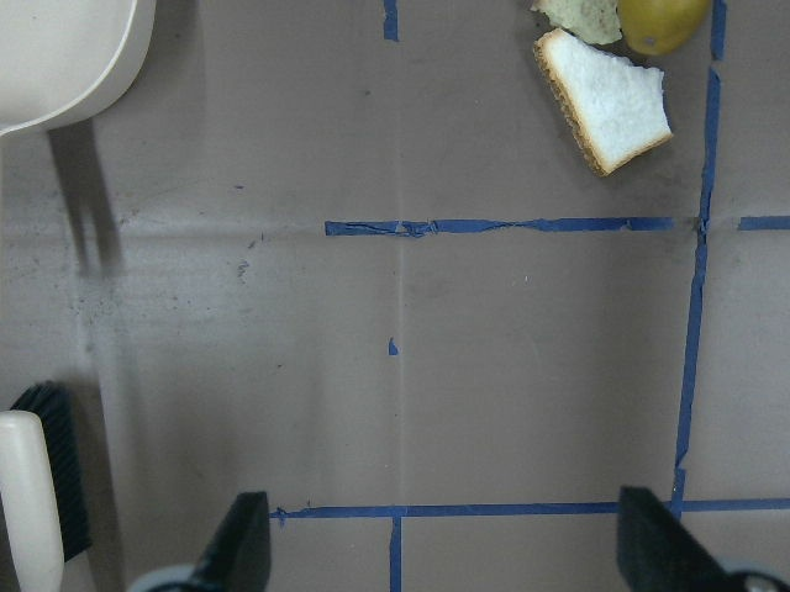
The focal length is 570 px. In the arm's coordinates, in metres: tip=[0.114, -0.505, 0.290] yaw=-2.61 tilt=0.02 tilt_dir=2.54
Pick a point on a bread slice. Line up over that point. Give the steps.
Bread slice: at (610, 98)
Going straight down, the gripper lands at: (410, 321)
Gap right in the image ≈ 0.144 m
Gap up in the image ≈ 0.162 m
Image right, in the arm's axes = (cos(yaw), sin(yaw)) = (cos(-2.61), sin(-2.61)) = (-0.862, -0.507)
Image up, in the arm's axes = (-sin(yaw), cos(yaw)) = (0.507, -0.862)
Move = gap right · image right + gap up · image up = 0.144 · (-0.862, -0.507) + 0.162 · (0.507, -0.862) = (-0.042, -0.213) m
New position = tip + move = (0.114, -0.505) + (-0.042, -0.213) = (0.072, -0.718) m
Length of the move = √((-0.042)² + (-0.213)²) = 0.217 m
Already lined up (within 0.02 m)? 0.217 ≥ 0.02, so no
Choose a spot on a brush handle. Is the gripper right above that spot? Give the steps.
Brush handle: at (26, 474)
Going straight down, the gripper lands at: (410, 321)
Gap right in the image ≈ -0.285 m
Gap up in the image ≈ -0.100 m
Image right, in the arm's axes = (cos(yaw), sin(yaw)) = (cos(-2.61), sin(-2.61)) = (-0.862, -0.507)
Image up, in the arm's axes = (-sin(yaw), cos(yaw)) = (0.507, -0.862)
Move = gap right · image right + gap up · image up = -0.285 · (-0.862, -0.507) + (-0.100) · (0.507, -0.862) = (0.195, 0.231) m
New position = tip + move = (0.114, -0.505) + (0.195, 0.231) = (0.309, -0.274) m
Length of the move = √(0.195² + 0.231²) = 0.302 m
Lined up (within 0.02 m)? 0.302 ≥ 0.02, so no
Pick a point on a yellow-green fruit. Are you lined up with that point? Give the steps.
Yellow-green fruit: at (657, 25)
Going straight down, the gripper lands at: (410, 321)
Gap right in the image ≈ 0.159 m
Gap up in the image ≈ 0.200 m
Image right, in the arm's axes = (cos(yaw), sin(yaw)) = (cos(-2.61), sin(-2.61)) = (-0.862, -0.507)
Image up, in the arm's axes = (-sin(yaw), cos(yaw)) = (0.507, -0.862)
Move = gap right · image right + gap up · image up = 0.159 · (-0.862, -0.507) + 0.200 · (0.507, -0.862) = (-0.036, -0.253) m
New position = tip + move = (0.114, -0.505) + (-0.036, -0.253) = (0.078, -0.758) m
Length of the move = √((-0.036)² + (-0.253)²) = 0.256 m
Lined up (within 0.02 m)? 0.256 ≥ 0.02, so no
